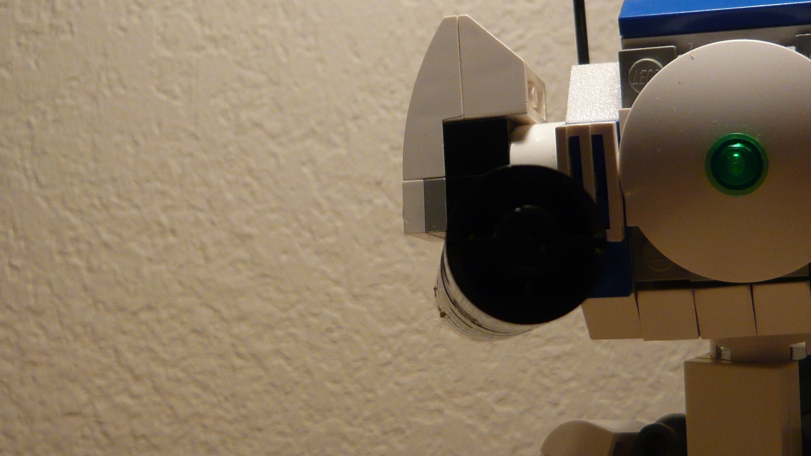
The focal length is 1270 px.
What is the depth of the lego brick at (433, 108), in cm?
19.2
